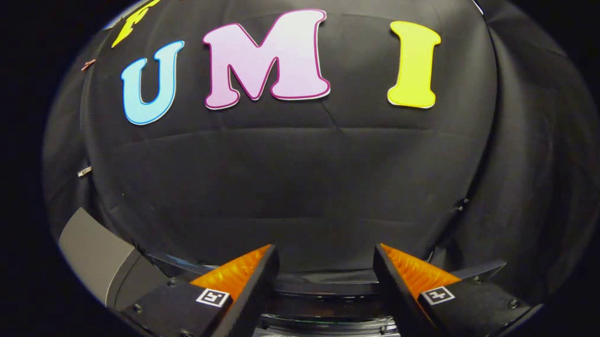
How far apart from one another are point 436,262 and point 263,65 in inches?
43.60

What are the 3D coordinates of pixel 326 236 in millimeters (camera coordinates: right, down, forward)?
(93, 290, 675)

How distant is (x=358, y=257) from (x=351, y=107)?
0.67m

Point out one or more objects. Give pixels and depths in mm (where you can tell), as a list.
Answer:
- washing machine (93, 249)
- black cloth wall (310, 178): 579 mm

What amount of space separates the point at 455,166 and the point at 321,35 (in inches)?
24.73

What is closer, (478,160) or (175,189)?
(478,160)

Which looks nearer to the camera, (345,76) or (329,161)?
(345,76)

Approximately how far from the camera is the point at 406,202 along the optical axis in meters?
0.58

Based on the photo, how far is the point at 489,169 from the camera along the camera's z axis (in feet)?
1.44

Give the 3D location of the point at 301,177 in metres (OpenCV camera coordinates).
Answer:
(0.005, 0.030, 0.581)

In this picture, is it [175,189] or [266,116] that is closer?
[266,116]

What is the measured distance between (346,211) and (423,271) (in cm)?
54.7

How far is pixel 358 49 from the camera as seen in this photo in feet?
1.33

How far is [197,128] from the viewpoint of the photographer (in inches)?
21.27

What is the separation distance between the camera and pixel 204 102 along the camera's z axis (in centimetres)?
50.4

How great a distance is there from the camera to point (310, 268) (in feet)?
2.52

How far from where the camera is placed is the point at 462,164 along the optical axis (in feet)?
1.64

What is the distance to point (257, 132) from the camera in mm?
535
